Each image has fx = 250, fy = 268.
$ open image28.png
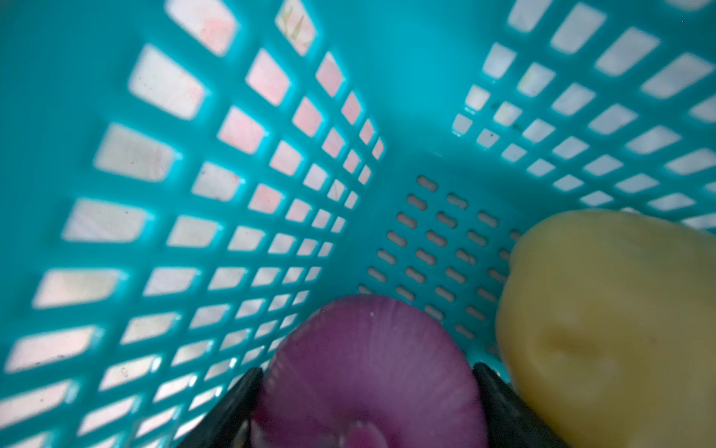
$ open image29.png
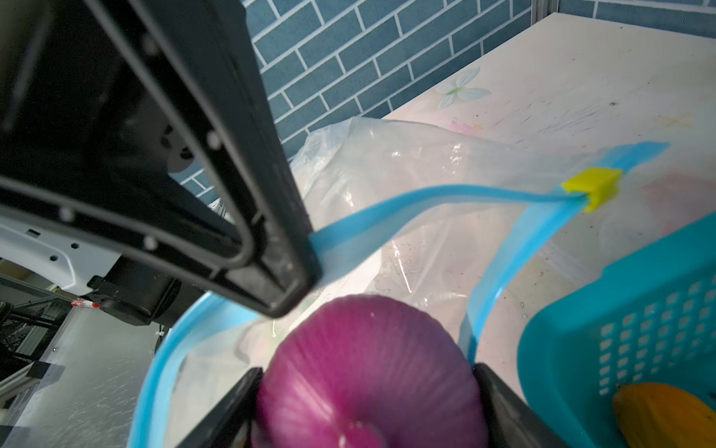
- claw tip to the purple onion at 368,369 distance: 3.1 cm
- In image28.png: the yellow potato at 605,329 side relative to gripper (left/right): right
